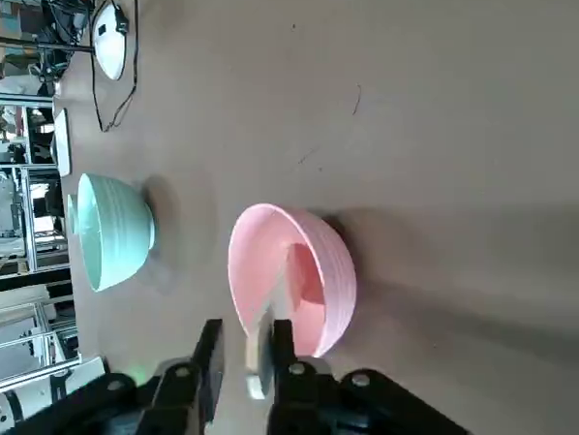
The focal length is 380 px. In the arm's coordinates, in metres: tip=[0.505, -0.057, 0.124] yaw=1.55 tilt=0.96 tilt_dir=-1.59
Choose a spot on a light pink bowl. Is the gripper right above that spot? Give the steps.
Light pink bowl: at (267, 229)
Spot straight below the gripper: (428, 277)
Error right in the image ≈ -0.120 m
Error up in the image ≈ 0.017 m
Image right, in the arm's axes = (cos(yaw), sin(yaw)) = (cos(1.55), sin(1.55)) = (0.021, 1.000)
Image up, in the arm's axes = (-sin(yaw), cos(yaw)) = (-1.000, 0.021)
Move = error right × image right + error up × image up = -0.120 × (0.021, 1.000) + 0.017 × (-1.000, 0.021) = (-0.020, -0.120) m
Goal = tip + move = (0.505, -0.057) + (-0.020, -0.120) = (0.485, -0.177) m
Length of the move = √((-0.020)² + (-0.120)²) = 0.122 m
Lined up (within 0.02 m)? 0.122 ≥ 0.02, so no
